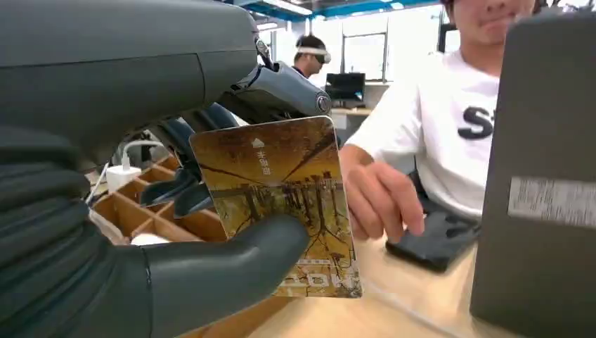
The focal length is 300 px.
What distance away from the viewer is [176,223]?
29.6 cm

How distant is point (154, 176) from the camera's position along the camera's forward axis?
36.2 centimetres

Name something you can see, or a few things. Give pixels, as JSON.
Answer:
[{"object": "card", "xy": [281, 204]}]
